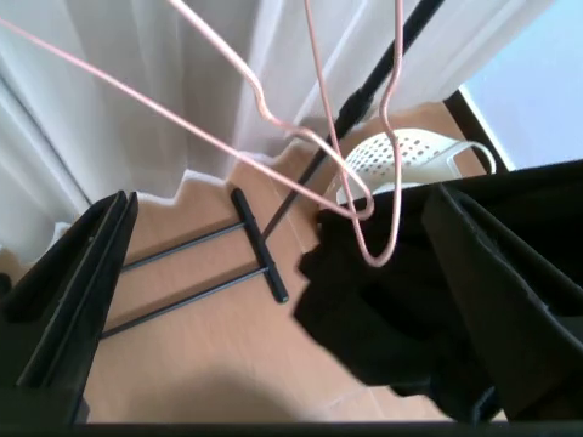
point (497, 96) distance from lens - 148.8 centimeters
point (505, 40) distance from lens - 133.7 centimeters
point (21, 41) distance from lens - 47.7 centimeters
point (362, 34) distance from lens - 95.6 centimeters
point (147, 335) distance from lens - 112.9 centimeters
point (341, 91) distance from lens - 117.5 centimeters
